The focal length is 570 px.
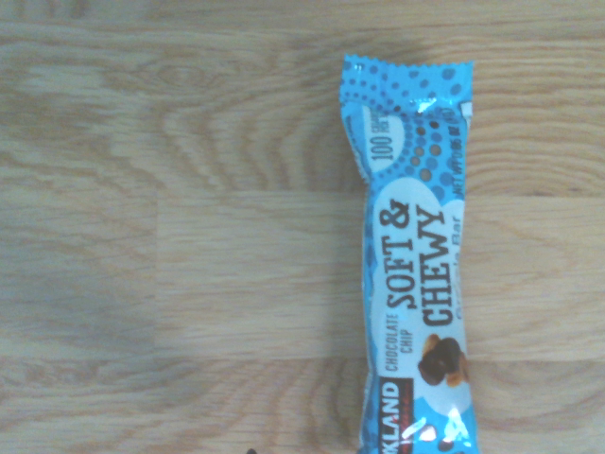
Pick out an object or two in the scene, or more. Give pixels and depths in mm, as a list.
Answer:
- blue wrapper [414, 275]: 156 mm

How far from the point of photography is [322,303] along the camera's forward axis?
0.176 metres

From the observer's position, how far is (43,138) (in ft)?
0.573

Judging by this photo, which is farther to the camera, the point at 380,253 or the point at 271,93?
the point at 271,93

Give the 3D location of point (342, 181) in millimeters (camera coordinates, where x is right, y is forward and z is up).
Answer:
(12, 180, 13)

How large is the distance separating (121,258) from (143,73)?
0.057 m

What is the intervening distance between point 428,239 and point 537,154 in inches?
2.17

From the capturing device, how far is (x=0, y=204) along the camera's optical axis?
0.172 m

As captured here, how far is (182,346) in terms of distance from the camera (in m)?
0.172

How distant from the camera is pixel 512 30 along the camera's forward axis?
18.8cm

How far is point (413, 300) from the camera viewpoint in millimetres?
155

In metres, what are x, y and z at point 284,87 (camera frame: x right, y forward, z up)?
(-0.006, 0.181, 0.042)

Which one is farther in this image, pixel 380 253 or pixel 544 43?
pixel 544 43

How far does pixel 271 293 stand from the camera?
0.175 metres

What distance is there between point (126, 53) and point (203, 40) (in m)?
0.024

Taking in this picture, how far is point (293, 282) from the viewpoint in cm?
17.6

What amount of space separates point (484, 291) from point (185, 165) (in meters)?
0.101
